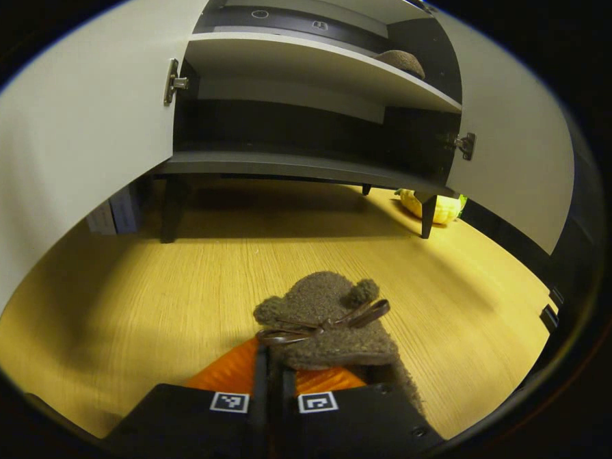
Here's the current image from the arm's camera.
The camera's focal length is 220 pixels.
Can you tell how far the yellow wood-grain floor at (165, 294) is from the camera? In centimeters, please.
19.4 cm
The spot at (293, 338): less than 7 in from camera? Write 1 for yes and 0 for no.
1
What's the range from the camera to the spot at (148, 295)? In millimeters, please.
184 mm
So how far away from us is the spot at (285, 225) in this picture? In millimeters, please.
389 mm
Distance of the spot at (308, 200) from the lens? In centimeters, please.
52.3 cm
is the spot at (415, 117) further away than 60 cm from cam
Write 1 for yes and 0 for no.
0
